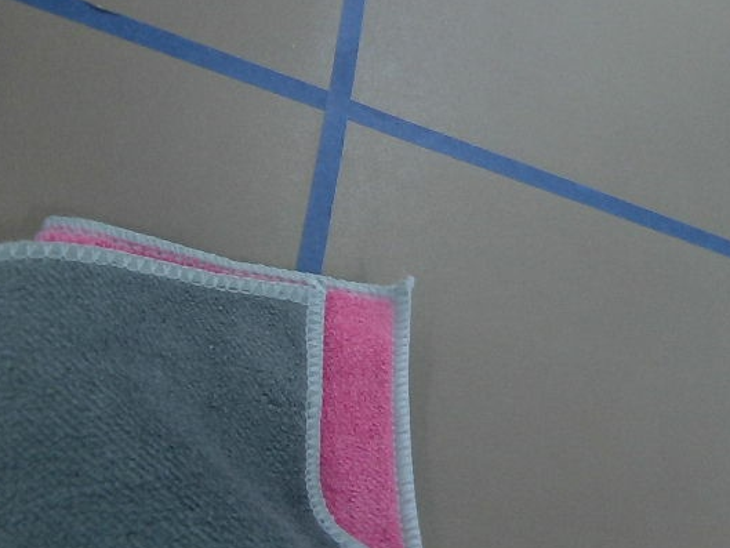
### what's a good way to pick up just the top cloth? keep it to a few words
pinch one corner and lift gently

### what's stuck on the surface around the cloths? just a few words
crossing strips of blue tape

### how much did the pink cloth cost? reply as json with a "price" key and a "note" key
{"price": null, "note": "can't tell the price from a photo"}

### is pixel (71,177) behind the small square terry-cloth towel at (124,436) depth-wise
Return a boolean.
true

